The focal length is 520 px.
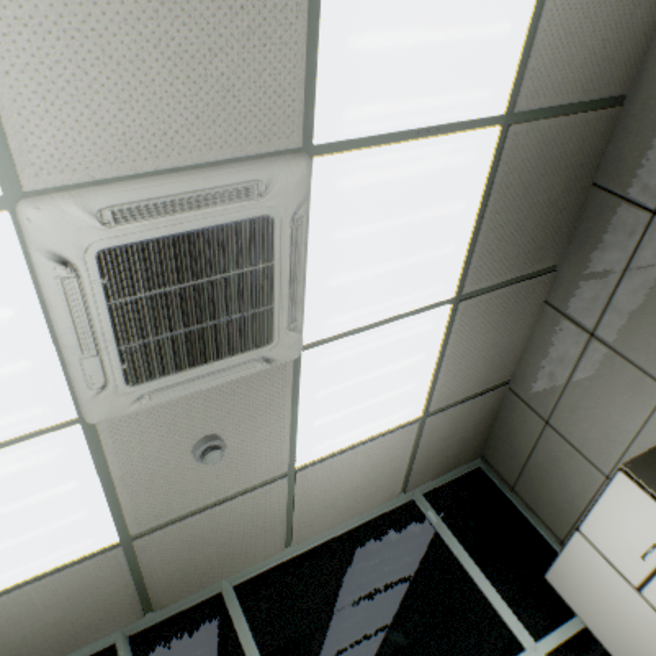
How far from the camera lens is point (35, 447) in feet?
6.89

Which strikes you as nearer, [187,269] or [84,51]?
[84,51]

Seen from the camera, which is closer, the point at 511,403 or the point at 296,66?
the point at 296,66

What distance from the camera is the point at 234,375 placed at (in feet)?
7.75

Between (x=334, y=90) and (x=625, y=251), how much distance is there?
1.97 metres

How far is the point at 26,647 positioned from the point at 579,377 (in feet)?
12.0

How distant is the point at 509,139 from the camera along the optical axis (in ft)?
8.01

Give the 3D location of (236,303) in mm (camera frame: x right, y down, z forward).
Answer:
(-378, -103, 2097)

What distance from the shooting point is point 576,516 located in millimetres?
3815

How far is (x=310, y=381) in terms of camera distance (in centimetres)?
277

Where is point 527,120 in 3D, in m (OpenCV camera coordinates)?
(0.91, -0.96, 2.44)

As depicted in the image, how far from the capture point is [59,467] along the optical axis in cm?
223

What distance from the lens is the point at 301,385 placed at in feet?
9.03

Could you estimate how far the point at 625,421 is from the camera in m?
3.25

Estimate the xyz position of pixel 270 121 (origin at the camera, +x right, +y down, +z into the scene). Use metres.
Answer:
(-0.20, -0.72, 1.78)

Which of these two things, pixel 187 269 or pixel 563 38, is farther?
pixel 563 38

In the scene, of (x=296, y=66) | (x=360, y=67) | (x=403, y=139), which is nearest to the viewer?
(x=296, y=66)

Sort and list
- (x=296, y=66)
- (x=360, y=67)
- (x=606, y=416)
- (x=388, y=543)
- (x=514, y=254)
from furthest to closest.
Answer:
(x=388, y=543)
(x=606, y=416)
(x=514, y=254)
(x=360, y=67)
(x=296, y=66)

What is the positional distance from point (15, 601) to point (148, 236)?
218 centimetres

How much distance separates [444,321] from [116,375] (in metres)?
1.84

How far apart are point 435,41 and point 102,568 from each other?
302 centimetres

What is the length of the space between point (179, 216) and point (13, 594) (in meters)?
2.21

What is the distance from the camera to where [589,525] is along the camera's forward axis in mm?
3159
